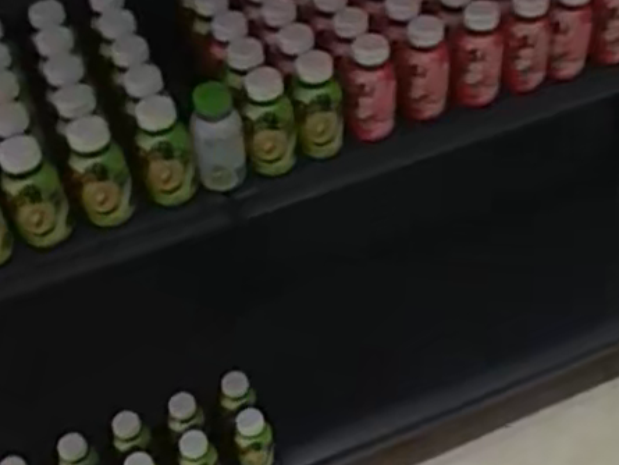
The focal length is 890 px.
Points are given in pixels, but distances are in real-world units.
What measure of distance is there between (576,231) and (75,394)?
80.3cm

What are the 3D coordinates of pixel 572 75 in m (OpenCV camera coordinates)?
(0.345, -0.205, 1.158)

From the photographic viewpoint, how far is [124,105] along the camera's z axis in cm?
102.6

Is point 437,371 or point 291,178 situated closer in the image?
point 291,178

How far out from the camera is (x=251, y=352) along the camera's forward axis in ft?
4.504

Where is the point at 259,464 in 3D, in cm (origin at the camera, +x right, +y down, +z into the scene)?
(-7.9, 36.6, 140.8)

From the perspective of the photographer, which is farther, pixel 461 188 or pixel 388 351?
pixel 388 351

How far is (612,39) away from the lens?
3.695 feet

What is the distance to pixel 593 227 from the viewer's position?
1371 millimetres

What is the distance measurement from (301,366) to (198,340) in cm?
16.4

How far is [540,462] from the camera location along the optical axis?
1.578 meters

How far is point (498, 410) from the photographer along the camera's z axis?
154.4 centimetres

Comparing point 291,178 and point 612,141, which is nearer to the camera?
point 291,178

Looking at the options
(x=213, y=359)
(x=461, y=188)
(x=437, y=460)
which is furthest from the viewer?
(x=437, y=460)

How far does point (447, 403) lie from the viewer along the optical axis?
144.0 cm

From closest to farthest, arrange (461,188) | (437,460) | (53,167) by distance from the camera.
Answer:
(53,167) → (461,188) → (437,460)

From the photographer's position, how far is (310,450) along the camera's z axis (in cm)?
143.0

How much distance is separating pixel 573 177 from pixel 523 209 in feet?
0.277

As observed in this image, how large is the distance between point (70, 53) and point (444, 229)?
1.795ft

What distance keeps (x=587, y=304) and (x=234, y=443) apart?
0.628 metres

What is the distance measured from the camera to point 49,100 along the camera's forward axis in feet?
3.340

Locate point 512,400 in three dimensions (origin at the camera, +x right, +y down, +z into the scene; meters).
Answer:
(0.356, 0.294, 1.548)

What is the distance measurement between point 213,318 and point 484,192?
45.1 cm
